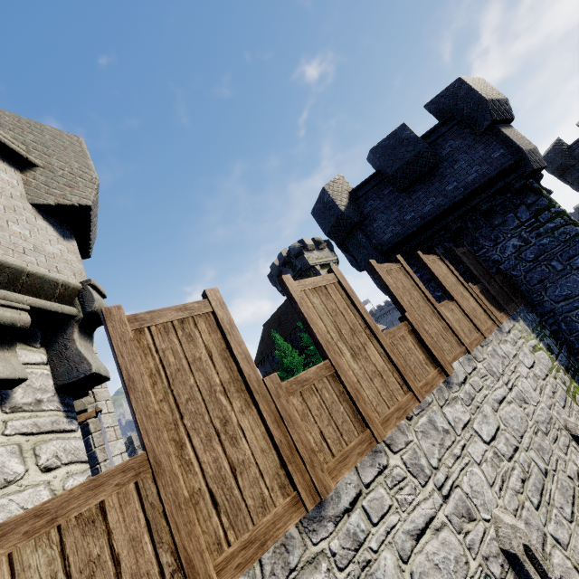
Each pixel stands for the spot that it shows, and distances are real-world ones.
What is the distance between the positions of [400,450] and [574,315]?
26.6 ft

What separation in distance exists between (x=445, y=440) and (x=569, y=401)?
4572 mm

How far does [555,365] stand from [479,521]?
18.0ft

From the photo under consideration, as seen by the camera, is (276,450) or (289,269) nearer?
(276,450)

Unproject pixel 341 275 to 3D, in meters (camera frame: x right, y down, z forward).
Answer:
(0.80, -0.22, 4.46)

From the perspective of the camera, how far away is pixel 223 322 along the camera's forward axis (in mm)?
2959

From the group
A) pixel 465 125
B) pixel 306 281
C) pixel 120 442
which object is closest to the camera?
pixel 306 281

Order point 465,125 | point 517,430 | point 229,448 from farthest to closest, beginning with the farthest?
point 465,125
point 517,430
point 229,448

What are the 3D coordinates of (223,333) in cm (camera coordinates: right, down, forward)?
(-66, 44, 290)

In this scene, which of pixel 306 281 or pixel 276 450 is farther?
pixel 306 281

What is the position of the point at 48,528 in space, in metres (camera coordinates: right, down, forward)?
(-1.38, 1.37, 1.66)

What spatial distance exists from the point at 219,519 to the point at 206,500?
0.52 ft

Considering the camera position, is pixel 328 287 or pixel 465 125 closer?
pixel 328 287

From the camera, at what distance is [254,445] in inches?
97.4

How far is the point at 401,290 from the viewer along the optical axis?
17.0 feet

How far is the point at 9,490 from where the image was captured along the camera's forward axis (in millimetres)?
2602

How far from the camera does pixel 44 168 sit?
458 cm

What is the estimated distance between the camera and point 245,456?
7.85 ft

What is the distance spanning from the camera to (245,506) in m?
2.21

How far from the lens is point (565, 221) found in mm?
8242

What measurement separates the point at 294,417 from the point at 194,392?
948 millimetres

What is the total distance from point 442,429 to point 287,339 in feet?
126

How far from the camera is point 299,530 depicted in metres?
2.29
